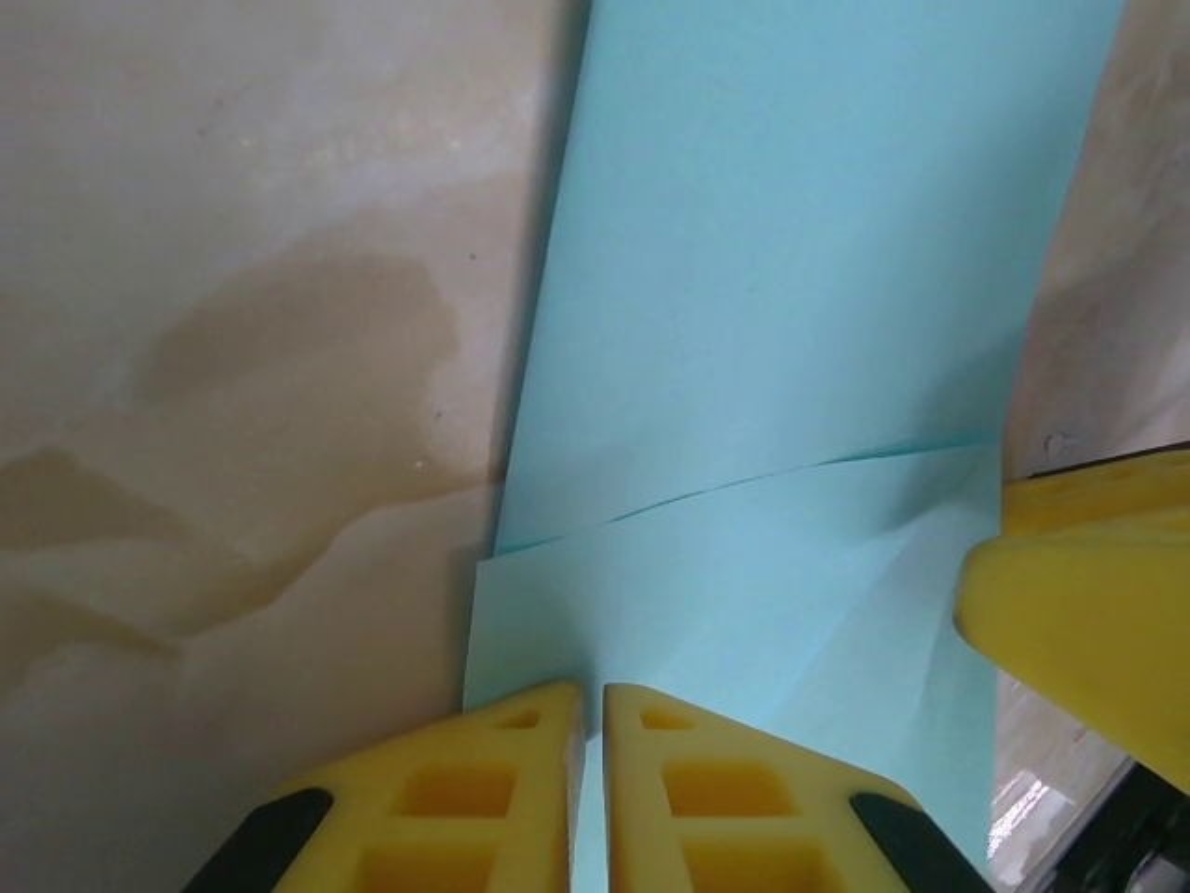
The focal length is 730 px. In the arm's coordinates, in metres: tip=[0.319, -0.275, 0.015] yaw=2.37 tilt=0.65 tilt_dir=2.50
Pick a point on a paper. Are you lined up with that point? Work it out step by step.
Paper: pixel (783, 599)
Where the gripper would land if lowered straight down: (585, 716)
Offset right in the picture ~ 0.036 m
Offset up in the picture ~ 0.004 m
Picture right, in the arm's axes = (cos(yaw), sin(yaw)) = (cos(2.37), sin(2.37)) = (-0.717, 0.697)
Picture up, in the arm's axes = (-sin(yaw), cos(yaw)) = (-0.697, -0.717)
Move = offset right * picture right + offset up * picture up = 0.036 * (-0.717, 0.697) + 0.004 * (-0.697, -0.717) = (-0.029, 0.022) m
Goal = tip + move = (0.319, -0.275) + (-0.029, 0.022) = (0.290, -0.253) m
Distance to move = sqrt((-0.029)**2 + 0.022**2) = 0.036 m
Lined up (within 0.02 m)? 0.036 >= 0.02, so no
